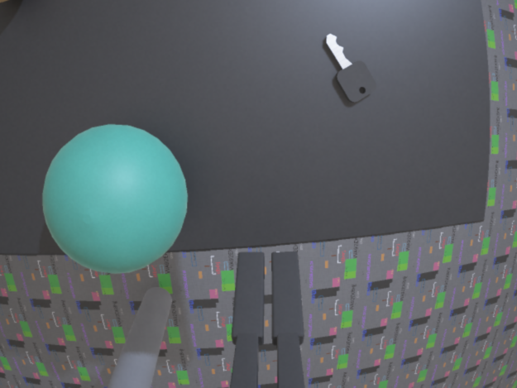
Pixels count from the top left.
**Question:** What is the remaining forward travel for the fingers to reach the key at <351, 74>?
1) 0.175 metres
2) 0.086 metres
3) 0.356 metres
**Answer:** 2

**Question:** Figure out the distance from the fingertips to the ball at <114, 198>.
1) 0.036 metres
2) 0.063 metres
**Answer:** 2

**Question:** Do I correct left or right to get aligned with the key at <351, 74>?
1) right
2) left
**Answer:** 1

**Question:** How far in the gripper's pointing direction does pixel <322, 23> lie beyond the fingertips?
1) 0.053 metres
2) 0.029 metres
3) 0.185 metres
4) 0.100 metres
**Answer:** 4

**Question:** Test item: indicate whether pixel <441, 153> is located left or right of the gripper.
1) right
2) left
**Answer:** 1

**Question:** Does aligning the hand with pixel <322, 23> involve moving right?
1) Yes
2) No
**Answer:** 1

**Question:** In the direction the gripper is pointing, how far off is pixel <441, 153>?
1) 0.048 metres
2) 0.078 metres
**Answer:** 2

